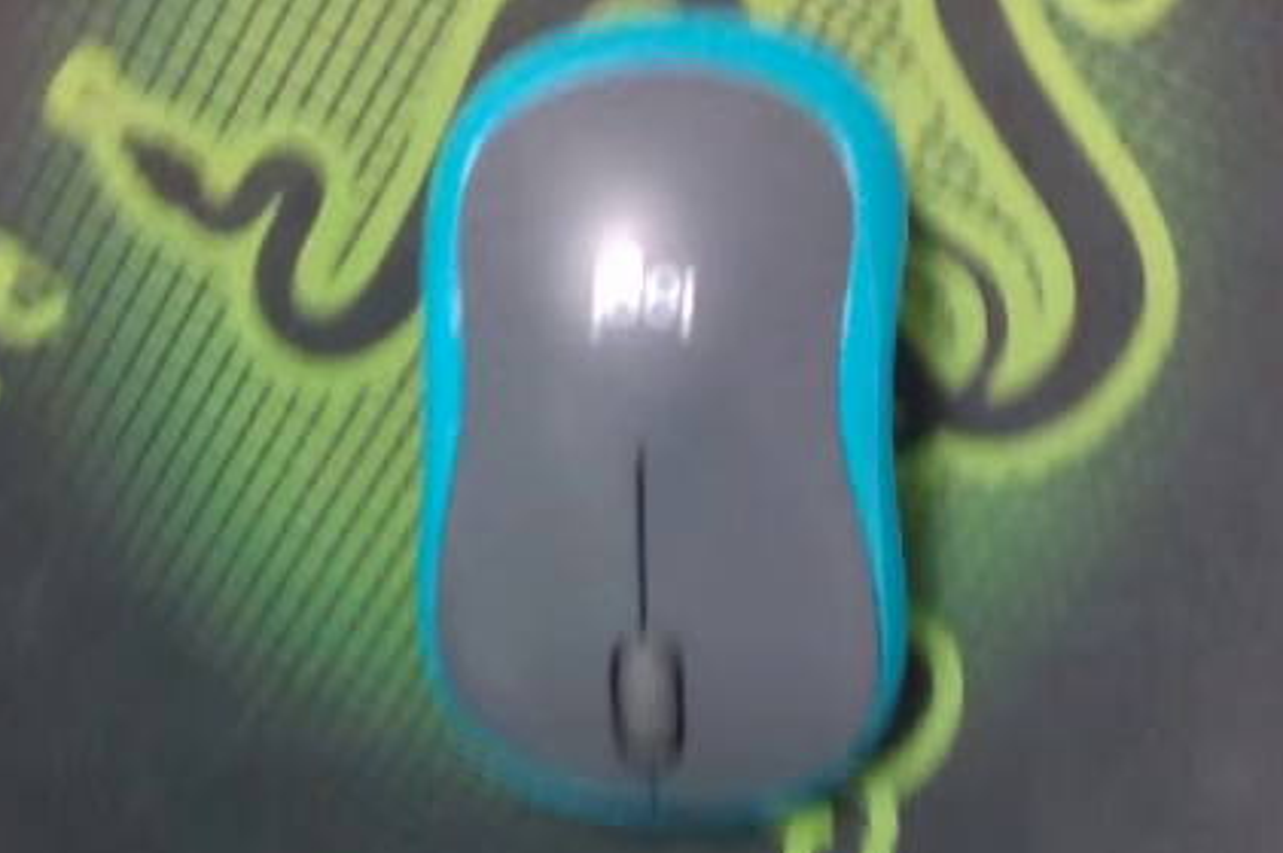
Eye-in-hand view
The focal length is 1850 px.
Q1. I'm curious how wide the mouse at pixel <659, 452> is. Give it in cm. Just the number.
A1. 5.4

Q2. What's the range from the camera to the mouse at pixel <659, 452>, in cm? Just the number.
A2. 21.0

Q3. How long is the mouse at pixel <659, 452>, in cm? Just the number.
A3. 9.5

